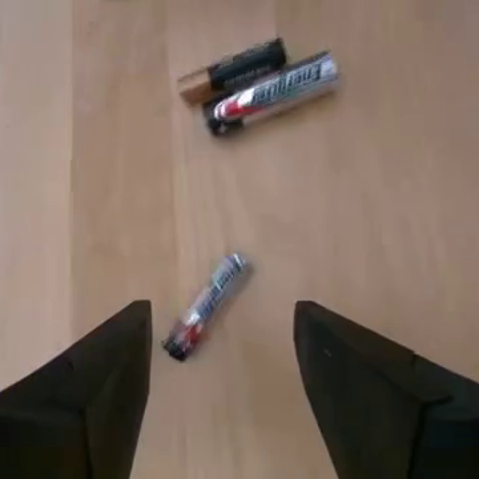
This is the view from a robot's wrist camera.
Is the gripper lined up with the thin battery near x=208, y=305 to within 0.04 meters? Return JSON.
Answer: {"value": true}
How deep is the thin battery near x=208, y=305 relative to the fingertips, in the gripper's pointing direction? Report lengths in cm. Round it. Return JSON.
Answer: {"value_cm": 4}
